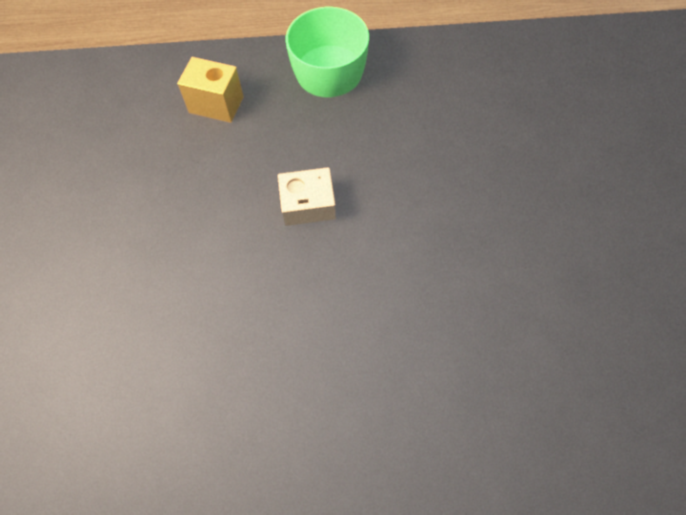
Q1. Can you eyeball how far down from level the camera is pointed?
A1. ~64 deg.

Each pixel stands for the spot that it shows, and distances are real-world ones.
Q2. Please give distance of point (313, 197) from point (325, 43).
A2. ~289 mm.

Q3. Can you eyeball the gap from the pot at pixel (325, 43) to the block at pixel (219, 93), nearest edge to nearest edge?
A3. ~75 mm.

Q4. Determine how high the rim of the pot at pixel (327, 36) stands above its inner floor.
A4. ~64 mm.

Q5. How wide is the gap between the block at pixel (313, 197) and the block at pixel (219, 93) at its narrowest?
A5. ~135 mm.

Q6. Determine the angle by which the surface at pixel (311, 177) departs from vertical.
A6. ~90 deg.

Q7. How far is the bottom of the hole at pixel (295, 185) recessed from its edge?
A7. ~7 mm.

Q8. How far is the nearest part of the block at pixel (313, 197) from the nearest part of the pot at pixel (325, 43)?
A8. ~139 mm.

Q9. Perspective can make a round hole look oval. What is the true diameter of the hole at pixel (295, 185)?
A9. ~24 mm.

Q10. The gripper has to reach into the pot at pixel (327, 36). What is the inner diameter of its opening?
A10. ~110 mm.

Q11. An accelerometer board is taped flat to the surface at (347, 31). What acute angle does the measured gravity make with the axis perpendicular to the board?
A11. ~83 deg.

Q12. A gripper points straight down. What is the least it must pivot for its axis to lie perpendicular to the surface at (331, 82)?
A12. ~84 deg.

